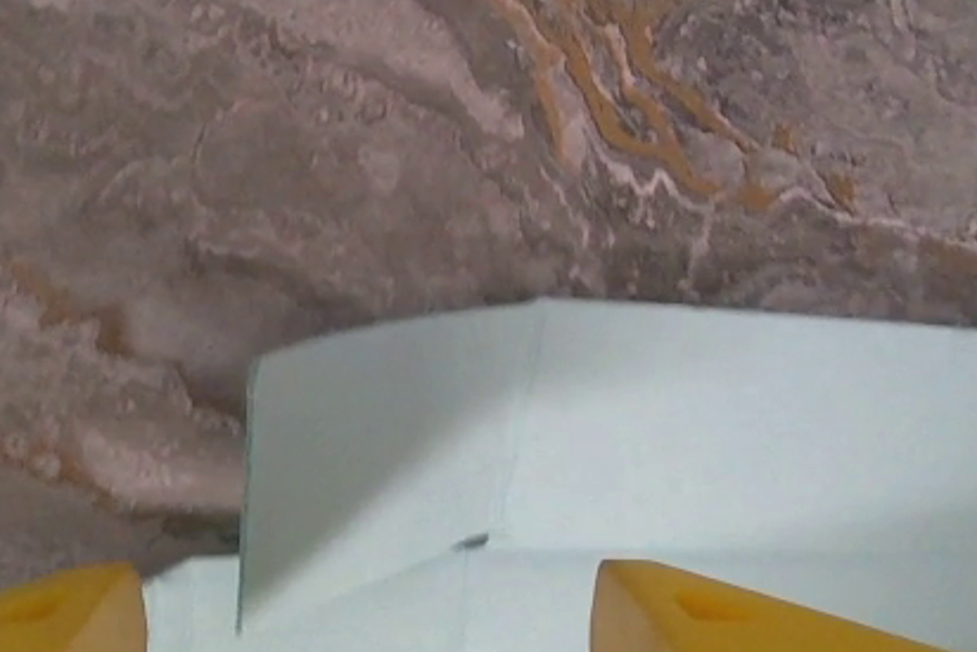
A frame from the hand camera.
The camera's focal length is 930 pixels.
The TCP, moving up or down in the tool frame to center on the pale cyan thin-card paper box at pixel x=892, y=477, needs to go 2.3 cm down.
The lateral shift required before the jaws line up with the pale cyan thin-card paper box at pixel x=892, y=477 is 8.5 cm right.
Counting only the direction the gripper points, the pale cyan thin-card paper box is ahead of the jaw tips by 5.1 cm.
